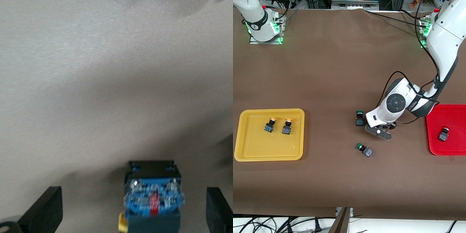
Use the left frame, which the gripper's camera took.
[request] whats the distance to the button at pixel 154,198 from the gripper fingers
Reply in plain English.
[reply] About 1.9 centimetres straight-line.
